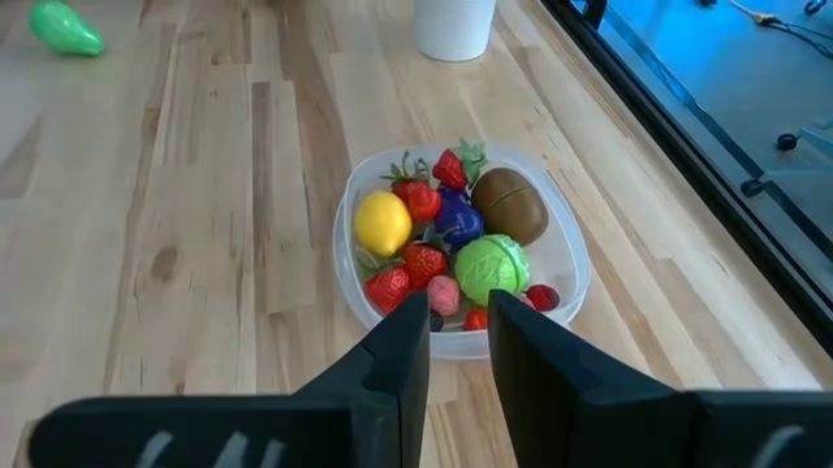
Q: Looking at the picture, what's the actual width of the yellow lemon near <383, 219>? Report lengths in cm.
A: 4.3 centimetres
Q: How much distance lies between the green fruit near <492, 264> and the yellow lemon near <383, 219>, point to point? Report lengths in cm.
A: 8.4 centimetres
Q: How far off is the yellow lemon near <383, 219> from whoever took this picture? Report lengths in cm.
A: 30.5 centimetres
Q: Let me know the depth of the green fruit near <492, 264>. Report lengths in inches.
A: 11.4 inches
